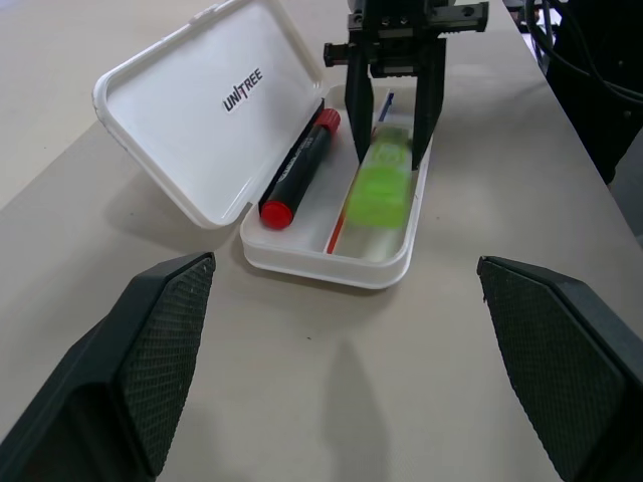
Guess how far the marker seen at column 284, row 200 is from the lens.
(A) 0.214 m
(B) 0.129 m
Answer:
A
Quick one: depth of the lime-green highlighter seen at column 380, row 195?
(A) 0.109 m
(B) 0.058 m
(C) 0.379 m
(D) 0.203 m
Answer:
D
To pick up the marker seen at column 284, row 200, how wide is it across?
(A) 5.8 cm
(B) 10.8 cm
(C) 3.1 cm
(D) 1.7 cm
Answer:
D
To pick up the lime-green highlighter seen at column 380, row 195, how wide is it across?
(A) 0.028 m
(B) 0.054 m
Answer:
A
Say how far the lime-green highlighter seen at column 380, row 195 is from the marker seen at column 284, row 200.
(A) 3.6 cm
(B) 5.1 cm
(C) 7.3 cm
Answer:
B
